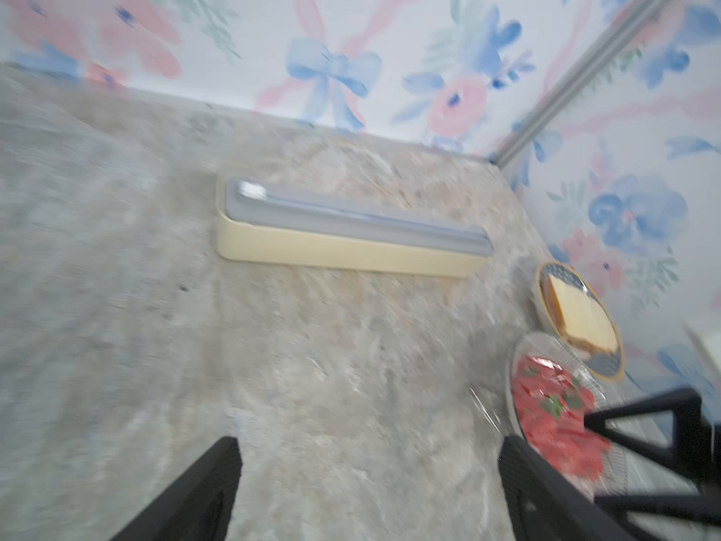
Check whether the spot at pixel (x=711, y=106) lies at a greater depth than the spot at pixel (x=288, y=459). True or false?
Answer:
true
What's the camera's distance to the spot at pixel (x=579, y=268), in cm? Reply in plain English.
Answer:
Around 64.9 centimetres.
Camera-wise, the spot at pixel (x=280, y=314) or the spot at pixel (x=152, y=64), which is closer? Reply in plain English.
Answer:
It's the spot at pixel (x=280, y=314).
For my depth test, please say which of the spot at pixel (x=243, y=30) and the spot at pixel (x=134, y=411) is the farther object. Reply in plain English.
Answer:
I'd go with the spot at pixel (x=243, y=30).
need distance the spot at pixel (x=280, y=314) to the spot at pixel (x=152, y=64)
Give it in cm. Reply in plain English.
Answer:
It's about 31.0 centimetres.
Between the spot at pixel (x=134, y=411) and the spot at pixel (x=243, y=30), how far is it, in cm? Reply in plain English.
Answer:
Around 38.6 centimetres.
